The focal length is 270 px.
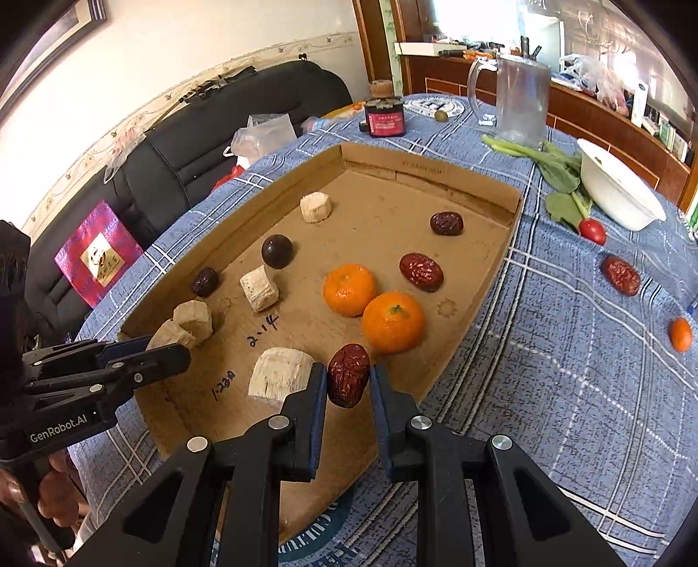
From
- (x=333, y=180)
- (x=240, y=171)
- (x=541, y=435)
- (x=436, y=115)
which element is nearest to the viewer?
(x=541, y=435)

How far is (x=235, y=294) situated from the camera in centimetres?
20.7

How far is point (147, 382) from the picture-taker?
112 millimetres

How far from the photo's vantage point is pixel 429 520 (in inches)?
1.65

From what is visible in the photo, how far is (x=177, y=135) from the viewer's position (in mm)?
732

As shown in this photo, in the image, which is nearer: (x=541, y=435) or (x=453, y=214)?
(x=541, y=435)

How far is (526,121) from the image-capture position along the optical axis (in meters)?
0.238

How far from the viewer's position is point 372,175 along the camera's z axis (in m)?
0.272

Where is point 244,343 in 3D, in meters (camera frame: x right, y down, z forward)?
(-0.070, 0.030, 0.178)

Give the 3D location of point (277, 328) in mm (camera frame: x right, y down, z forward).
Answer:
(-47, 19, 181)

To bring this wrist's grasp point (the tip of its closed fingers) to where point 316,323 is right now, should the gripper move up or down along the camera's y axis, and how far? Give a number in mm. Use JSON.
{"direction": "up", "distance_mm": 21}

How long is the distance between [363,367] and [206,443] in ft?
0.245

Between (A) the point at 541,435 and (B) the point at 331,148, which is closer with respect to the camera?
(A) the point at 541,435

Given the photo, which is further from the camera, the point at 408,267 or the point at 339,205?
the point at 339,205

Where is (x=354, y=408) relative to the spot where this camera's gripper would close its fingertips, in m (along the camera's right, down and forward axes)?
(0.004, 0.025, 0.014)

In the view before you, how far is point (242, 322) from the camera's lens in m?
0.189

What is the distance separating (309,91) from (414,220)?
1.125 meters

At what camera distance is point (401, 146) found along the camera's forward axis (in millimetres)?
305

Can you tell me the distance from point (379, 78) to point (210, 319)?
148.7 centimetres

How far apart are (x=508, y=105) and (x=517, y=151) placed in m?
0.069

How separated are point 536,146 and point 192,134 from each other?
3.551 feet

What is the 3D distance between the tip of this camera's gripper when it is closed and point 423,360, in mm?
51

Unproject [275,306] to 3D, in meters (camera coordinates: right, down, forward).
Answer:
(-0.051, 0.004, 0.192)

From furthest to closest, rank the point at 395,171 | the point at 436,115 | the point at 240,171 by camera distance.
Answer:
the point at 240,171
the point at 436,115
the point at 395,171

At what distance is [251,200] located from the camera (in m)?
0.227

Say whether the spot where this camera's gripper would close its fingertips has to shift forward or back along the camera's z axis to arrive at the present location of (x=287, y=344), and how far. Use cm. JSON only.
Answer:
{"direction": "forward", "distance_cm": 4.3}

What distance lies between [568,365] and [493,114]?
0.485 m
